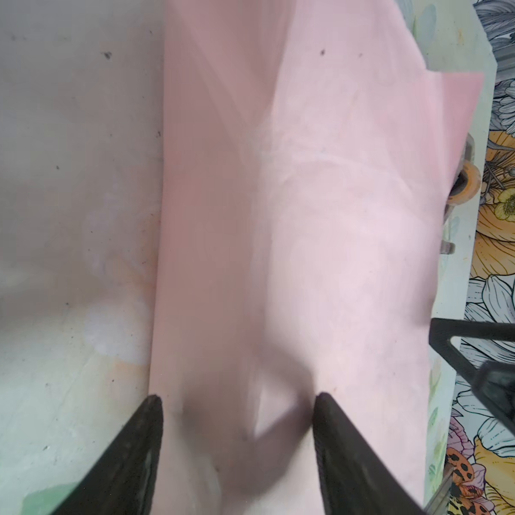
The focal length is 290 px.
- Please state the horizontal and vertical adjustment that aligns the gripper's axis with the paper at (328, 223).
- 27 mm right, then 56 mm up
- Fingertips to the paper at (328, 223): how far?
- approx. 64 mm
